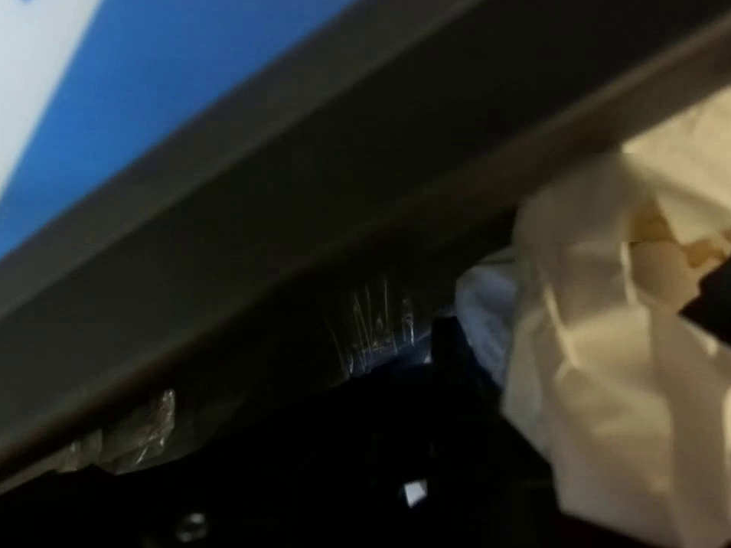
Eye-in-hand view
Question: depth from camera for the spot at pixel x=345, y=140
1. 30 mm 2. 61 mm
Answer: 2

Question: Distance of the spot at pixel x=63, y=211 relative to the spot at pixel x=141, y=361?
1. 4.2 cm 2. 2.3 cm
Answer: 2

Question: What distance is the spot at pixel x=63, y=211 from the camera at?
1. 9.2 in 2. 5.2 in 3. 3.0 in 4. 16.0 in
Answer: 3

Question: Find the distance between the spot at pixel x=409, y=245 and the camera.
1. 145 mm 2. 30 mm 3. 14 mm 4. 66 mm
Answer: 4

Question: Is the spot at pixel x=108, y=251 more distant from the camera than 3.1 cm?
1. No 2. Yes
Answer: 2

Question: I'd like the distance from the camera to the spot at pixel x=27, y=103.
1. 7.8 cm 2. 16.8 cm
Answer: 1

